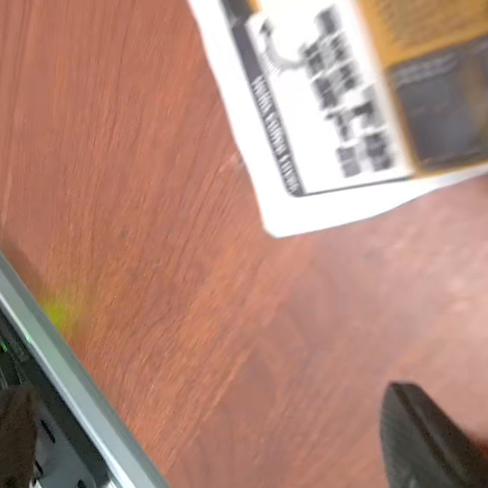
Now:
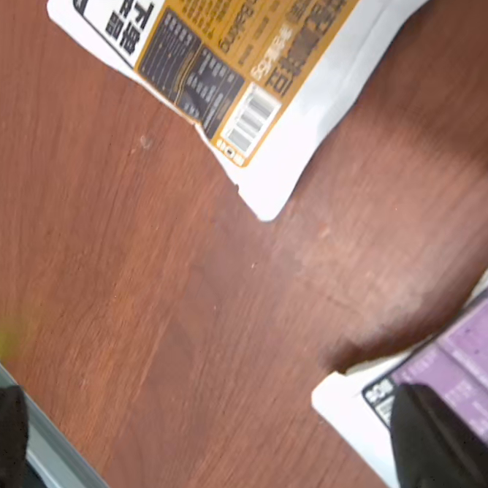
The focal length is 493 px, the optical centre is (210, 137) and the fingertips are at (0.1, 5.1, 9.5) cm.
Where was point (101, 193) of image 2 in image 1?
[182, 207]
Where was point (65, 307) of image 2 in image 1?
[137, 311]
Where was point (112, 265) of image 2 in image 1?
[189, 282]
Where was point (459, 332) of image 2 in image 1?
out of view
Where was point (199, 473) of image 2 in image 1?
out of view
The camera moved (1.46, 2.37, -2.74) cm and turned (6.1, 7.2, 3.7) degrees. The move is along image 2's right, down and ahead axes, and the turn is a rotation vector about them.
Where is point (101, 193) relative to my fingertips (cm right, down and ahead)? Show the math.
Same point in image 1: (182, 207)
Lens distortion: small
With the camera's turn undone = (182, 207) rotated by (-6.1, -7.2, -3.7) degrees = (124, 267)
Parallax in y = 267 − 193 = 74 px
Pixels from centre = 267 − 137 = 130 px
Depth = (focal length × move down − pixels from centre × move ahead) / parallax = (493 × 2.37 − 130 × (-2.74)) / 74 = (1168.41 − (-356.2)) / 74 = 1524.61 / 74 = 20.6 cm
Right of the camera ≈ -4.5 cm
Down from the camera ≈ 2.2 cm
From the fingertips = (right, down, depth) − fingertips = (-4.5, 2.2, 20.6) − (0.1, 5.1, 9.5) = (-4.6, -2.9, 11.1) cm
Is that point where the fingertips would close? no
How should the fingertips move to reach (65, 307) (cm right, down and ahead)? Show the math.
Same point in image 1: (137, 311)
Lens distortion: small
With the camera's turn undone = (137, 311) rotated by (-6.1, -7.2, -3.7) degrees = (81, 385)
Parallax in y = 385 − 307 = 78 px
Pixels from centre = 385 − 137 = 248 px
Depth = (focal length × move down − pixels from centre × move ahead) / parallax = (493 × 2.37 − 248 × (-2.74)) / 78 = (1168.41 − (-679.52)) / 78 = 1847.93 / 78 = 23.7 cm
Right of the camera ≈ -7.0 cm
Down from the camera ≈ 7.7 cm
From the fingertips = (right, down, depth) − fingertips = (-7.0, 7.7, 23.7) − (0.1, 5.1, 9.5) = (-7.1, 2.6, 14.2) cm
Is that point where the fingertips would close? no
